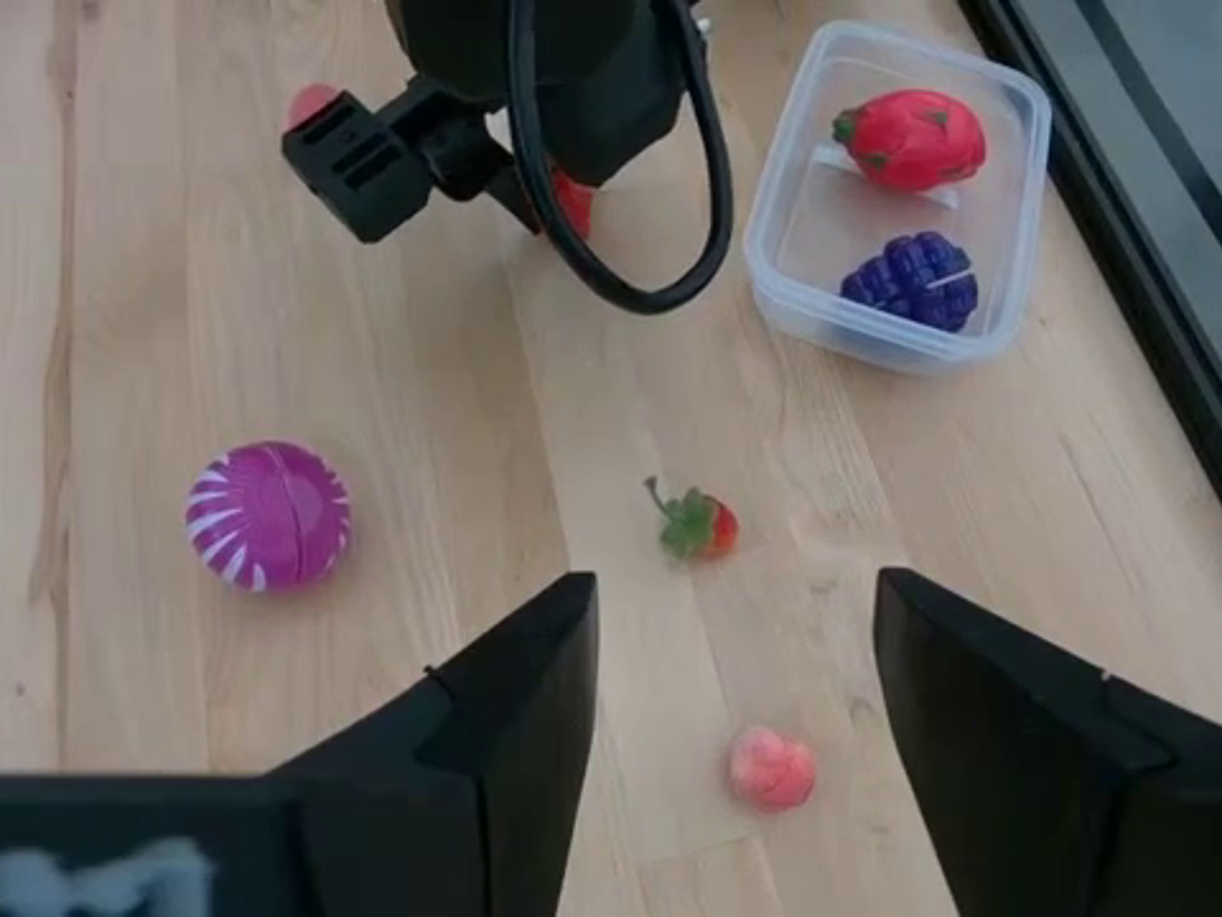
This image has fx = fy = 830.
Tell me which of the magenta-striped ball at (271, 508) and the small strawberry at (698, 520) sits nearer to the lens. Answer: magenta-striped ball
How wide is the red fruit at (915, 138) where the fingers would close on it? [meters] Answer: 0.062
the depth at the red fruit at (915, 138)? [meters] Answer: 0.389
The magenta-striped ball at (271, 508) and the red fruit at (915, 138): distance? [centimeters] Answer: 32.5
